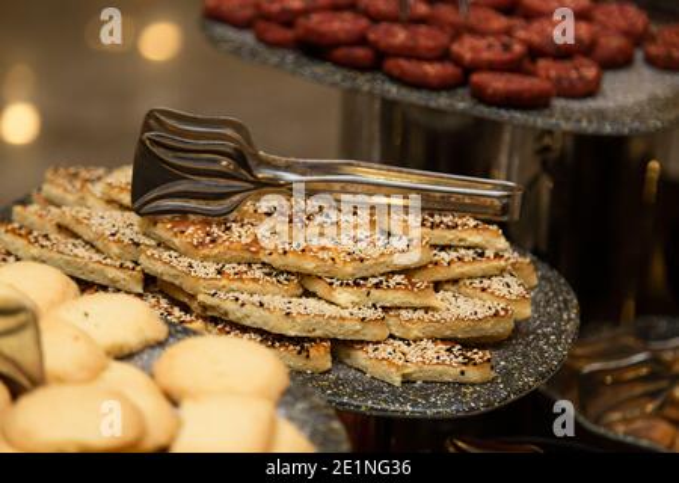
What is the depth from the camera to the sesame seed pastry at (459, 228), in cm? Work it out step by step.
Edge pixels: (421, 227), (503, 233)
Physical size parallel to the image plane ≈ 4.9 cm
Size in pixels = √((503 − 421)² + (233 − 227)²) = 82 px
Focal length ≈ 1690 px
Distance from the camera = focal length × physical size ÷ size in pixels = 1690 × 4.9 ÷ 82 = 101.0 cm
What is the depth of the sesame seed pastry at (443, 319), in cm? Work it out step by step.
Edge pixels: (385, 313), (515, 318)
Physical size parallel to the image plane ≈ 7.4 cm
Size in pixels = √((515 − 385)² + (318 − 313)²) = 130 px
Distance from the camera = focal length × physical size ÷ size in pixels = 1690 × 7.4 ÷ 130 = 96.2 cm
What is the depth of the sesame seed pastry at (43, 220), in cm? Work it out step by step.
Edge pixels: (12, 218), (65, 228)
Physical size parallel to the image plane ≈ 3.3 cm
Size in pixels = √((65 − 12)² + (228 − 218)²) = 54 px
Distance from the camera = focal length × physical size ÷ size in pixels = 1690 × 3.3 ÷ 54 = 103.3 cm
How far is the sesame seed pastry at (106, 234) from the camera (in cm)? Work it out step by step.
Edge pixels: (60, 207), (138, 259)
Physical size parallel to the image plane ≈ 5.5 cm
Size in pixels = √((138 − 60)² + (259 − 207)²) = 94 px
Distance from the camera = focal length × physical size ÷ size in pixels = 1690 × 5.5 ÷ 94 = 98.9 cm
